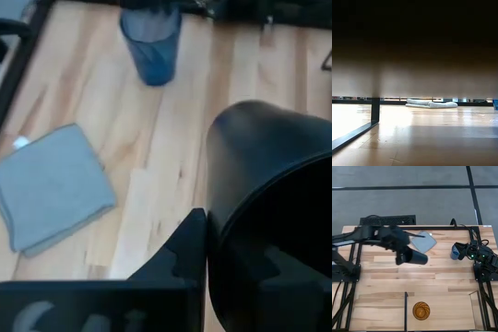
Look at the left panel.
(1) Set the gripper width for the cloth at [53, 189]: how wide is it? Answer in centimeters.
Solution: 15.8 centimetres.
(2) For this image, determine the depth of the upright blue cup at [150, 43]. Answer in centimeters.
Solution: 41.7 centimetres.
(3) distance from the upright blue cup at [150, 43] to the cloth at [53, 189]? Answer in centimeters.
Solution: 25.0 centimetres.
